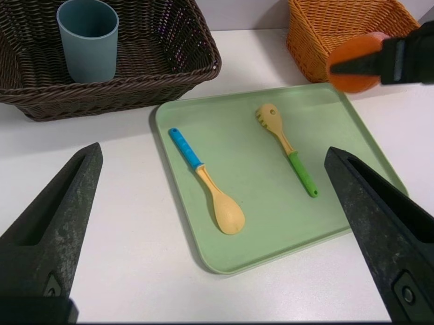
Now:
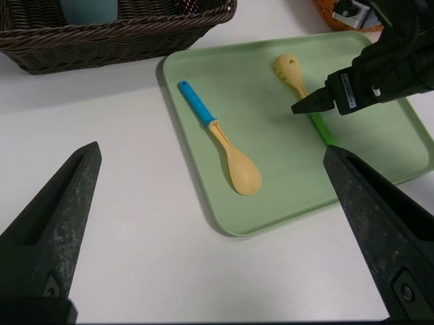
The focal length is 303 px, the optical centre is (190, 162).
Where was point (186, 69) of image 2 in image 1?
[177, 117]
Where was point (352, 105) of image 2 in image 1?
moved
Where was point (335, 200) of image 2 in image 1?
[313, 239]
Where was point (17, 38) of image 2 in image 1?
[28, 95]
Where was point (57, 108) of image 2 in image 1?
[58, 153]
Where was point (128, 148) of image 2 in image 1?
[122, 189]
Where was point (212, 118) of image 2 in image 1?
[199, 163]
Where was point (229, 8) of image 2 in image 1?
[214, 67]
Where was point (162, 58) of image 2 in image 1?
[155, 107]
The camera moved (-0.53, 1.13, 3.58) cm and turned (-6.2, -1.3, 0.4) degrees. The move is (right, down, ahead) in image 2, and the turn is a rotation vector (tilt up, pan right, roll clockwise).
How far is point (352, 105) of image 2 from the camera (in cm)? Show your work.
Match in image 1: it moved, so can't triangulate
Estimated depth ~ 34.3 cm
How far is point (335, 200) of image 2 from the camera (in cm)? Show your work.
Match in image 1: (313, 239)
Lens distortion: small
Without the rotation = (313, 239) rotated by (6.2, 1.3, -0.4) degrees = (319, 205)
Shift in x = 319 - 335 = -16 px
Pixels from centre = 319 - 190 = 129 px
Depth = (focal length * move right - pixels from centre * move ahead) / shift = (303 * (-0.53) - 129 * 3.58) / (-16) = (-160.59 - 461.82) / (-16) = -622.41 / (-16) = 38.9 cm
